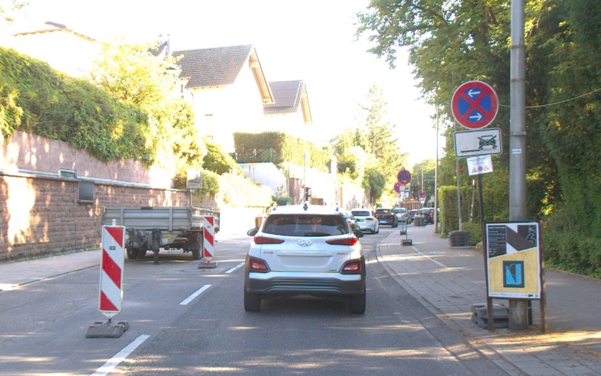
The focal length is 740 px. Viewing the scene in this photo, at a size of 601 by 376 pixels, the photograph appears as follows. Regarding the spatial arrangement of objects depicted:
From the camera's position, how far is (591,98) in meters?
15.4

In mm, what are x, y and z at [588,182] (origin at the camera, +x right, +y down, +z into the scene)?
(6084, -99, 16176)

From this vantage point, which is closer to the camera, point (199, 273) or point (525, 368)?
point (525, 368)

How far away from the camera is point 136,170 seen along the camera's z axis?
33.3 metres

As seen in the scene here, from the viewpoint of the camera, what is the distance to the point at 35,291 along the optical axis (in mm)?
13370

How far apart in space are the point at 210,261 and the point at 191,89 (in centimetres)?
4485

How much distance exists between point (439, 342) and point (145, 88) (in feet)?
100

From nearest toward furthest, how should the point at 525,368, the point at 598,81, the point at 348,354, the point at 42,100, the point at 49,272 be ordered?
the point at 525,368 → the point at 348,354 → the point at 598,81 → the point at 49,272 → the point at 42,100

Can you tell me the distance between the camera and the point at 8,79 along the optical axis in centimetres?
2184

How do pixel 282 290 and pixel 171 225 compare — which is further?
pixel 171 225

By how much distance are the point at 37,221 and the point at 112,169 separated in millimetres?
8976

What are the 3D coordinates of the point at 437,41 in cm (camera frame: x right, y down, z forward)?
(468, -480, 2602)

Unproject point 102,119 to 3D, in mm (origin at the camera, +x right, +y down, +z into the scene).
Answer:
(-7690, -2516, 28590)

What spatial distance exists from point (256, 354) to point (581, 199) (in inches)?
422

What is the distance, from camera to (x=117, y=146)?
30.3 meters

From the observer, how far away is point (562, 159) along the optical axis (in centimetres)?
1726

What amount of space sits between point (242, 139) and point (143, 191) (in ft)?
102

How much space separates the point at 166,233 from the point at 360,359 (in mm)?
13249

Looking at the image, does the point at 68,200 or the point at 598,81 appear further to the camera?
the point at 68,200

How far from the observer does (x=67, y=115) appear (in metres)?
25.1

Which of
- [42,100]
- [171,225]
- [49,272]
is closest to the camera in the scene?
[49,272]

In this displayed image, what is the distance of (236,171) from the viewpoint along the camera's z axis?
59848 millimetres

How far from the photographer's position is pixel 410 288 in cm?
1413
